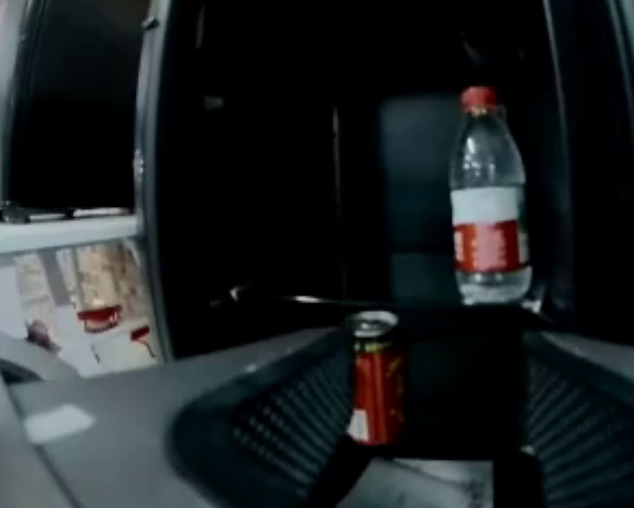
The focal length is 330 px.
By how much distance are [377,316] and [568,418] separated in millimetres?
237

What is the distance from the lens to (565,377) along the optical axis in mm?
62

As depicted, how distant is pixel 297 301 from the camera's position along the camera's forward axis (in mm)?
325

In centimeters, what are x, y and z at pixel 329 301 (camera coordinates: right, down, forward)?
(1.1, 4.3, 30.5)

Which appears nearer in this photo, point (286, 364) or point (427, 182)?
point (286, 364)

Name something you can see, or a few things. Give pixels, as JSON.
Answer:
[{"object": "white card", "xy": [420, 493]}]

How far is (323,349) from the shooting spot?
0.096 meters

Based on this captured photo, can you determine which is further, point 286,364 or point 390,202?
point 390,202

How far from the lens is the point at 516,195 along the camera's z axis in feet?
0.685

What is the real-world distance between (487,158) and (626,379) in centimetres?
21.4

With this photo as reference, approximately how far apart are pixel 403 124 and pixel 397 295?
0.276 meters

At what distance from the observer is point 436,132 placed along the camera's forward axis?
44.4 cm

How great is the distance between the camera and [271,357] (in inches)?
3.00

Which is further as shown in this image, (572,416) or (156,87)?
(156,87)

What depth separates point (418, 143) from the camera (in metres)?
0.462

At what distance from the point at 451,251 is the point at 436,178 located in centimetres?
11.6

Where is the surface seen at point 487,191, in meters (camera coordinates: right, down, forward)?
(0.124, -0.044, 0.214)

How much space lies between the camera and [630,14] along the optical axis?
5.4 cm
